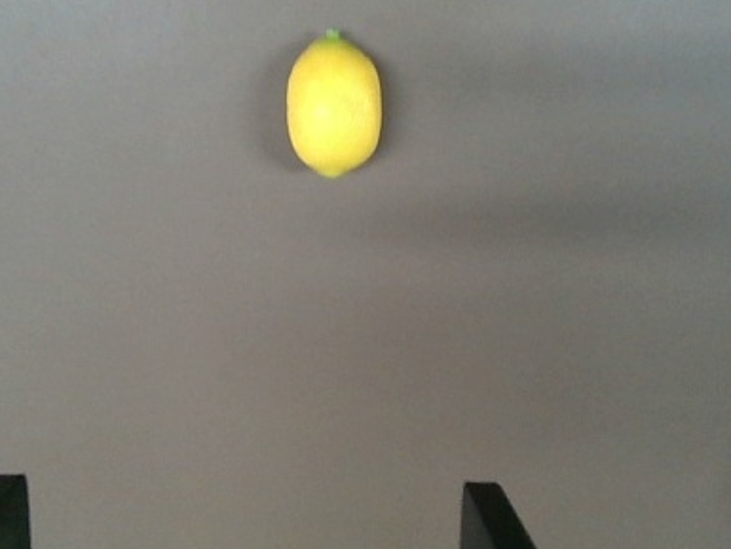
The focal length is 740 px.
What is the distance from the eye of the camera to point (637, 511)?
64.1 cm

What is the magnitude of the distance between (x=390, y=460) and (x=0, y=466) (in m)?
0.318

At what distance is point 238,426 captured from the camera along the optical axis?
0.584 metres

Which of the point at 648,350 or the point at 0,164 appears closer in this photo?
the point at 0,164

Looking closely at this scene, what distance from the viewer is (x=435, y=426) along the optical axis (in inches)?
23.53

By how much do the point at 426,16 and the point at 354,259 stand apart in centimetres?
17.7

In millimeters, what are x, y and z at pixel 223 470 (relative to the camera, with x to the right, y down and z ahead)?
(-116, 159, 597)

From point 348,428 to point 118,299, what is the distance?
20.6 centimetres

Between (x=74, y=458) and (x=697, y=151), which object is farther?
(x=74, y=458)

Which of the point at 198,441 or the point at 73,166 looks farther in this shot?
the point at 198,441

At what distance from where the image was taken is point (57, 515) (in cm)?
60.1

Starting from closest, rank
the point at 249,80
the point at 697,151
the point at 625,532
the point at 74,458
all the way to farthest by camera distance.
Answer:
the point at 249,80
the point at 697,151
the point at 74,458
the point at 625,532

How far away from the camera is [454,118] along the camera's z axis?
1.689ft

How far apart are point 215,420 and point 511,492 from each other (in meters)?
0.250

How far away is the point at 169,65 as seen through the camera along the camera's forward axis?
1.591 ft

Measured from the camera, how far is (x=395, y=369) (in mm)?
577

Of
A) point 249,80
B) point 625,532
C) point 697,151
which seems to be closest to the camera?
point 249,80

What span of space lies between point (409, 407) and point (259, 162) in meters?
0.226

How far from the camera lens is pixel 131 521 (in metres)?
0.608

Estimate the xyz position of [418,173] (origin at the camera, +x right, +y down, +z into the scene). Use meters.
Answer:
(0.037, -0.072, 0.526)

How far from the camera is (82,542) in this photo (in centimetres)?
61.2

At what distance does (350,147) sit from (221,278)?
15.0cm

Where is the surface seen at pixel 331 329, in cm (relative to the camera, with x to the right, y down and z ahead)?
(-2.7, 4.1, 56.2)
